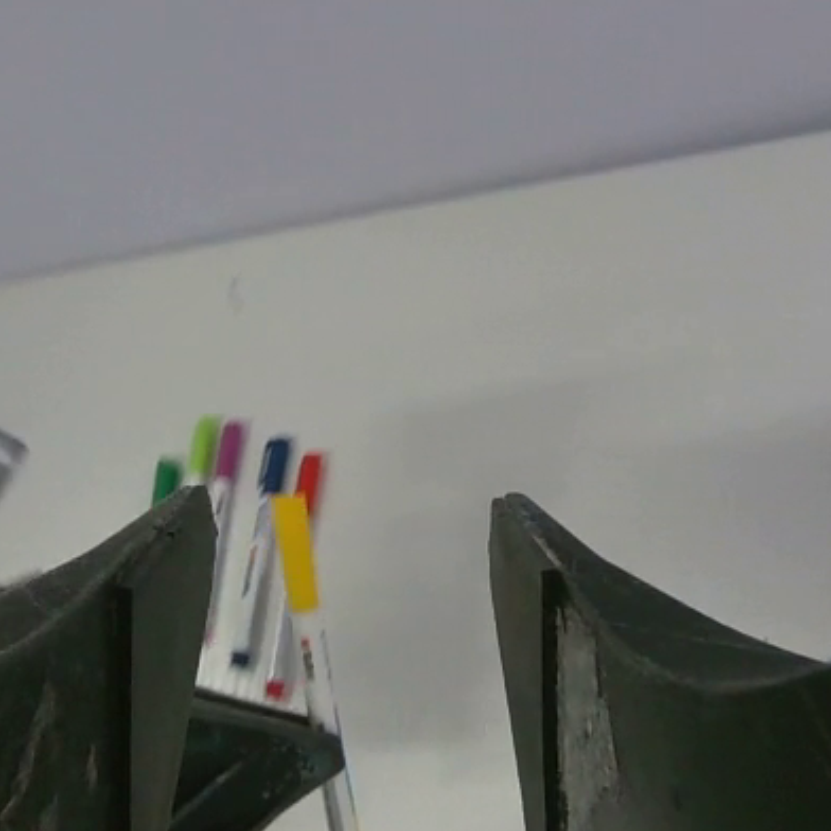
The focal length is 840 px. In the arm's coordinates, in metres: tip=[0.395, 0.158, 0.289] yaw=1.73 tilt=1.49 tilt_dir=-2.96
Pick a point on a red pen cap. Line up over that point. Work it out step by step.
Red pen cap: pixel (310, 471)
Where the gripper would land: (574, 788)
Error right in the image ≈ -0.132 m
Error up in the image ≈ 0.180 m
Image right, in the arm's axes = (cos(yaw), sin(yaw)) = (cos(1.73), sin(1.73)) = (-0.159, 0.987)
Image up, in the arm's axes = (-sin(yaw), cos(yaw)) = (-0.987, -0.159)
Move = error right × image right + error up × image up = -0.132 × (-0.159, 0.987) + 0.180 × (-0.987, -0.159) = (-0.157, -0.159) m
Target = tip + move = (0.395, 0.158) + (-0.157, -0.159) = (0.238, -0.001) m
Distance to move = √((-0.157)² + (-0.159)²) = 0.223 m
Lined up to begin with (within 0.02 m)? 0.223 ≥ 0.02, so no
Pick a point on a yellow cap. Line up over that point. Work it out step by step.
Yellow cap: pixel (291, 509)
Where the gripper would land: (574, 788)
Error right in the image ≈ -0.067 m
Error up in the image ≈ 0.066 m
Image right, in the arm's axes = (cos(yaw), sin(yaw)) = (cos(1.73), sin(1.73)) = (-0.159, 0.987)
Image up, in the arm's axes = (-sin(yaw), cos(yaw)) = (-0.987, -0.159)
Move = error right × image right + error up × image up = -0.067 × (-0.159, 0.987) + 0.066 × (-0.987, -0.159) = (-0.054, -0.077) m
Target = tip + move = (0.395, 0.158) + (-0.054, -0.077) = (0.341, 0.081) m
Distance to move = √((-0.054)² + (-0.077)²) = 0.094 m
Lined up to begin with (within 0.02 m)? 0.094 ≥ 0.02, so no
